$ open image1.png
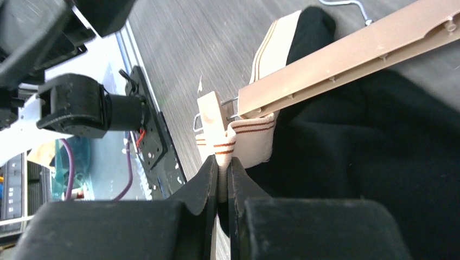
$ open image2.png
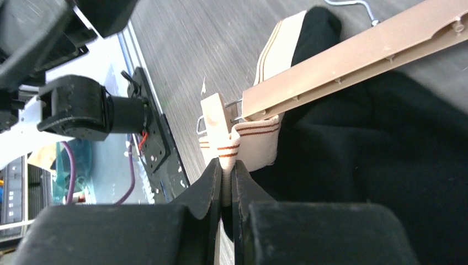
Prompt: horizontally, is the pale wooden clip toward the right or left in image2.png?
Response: right

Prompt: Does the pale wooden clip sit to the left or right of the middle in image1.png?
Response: right

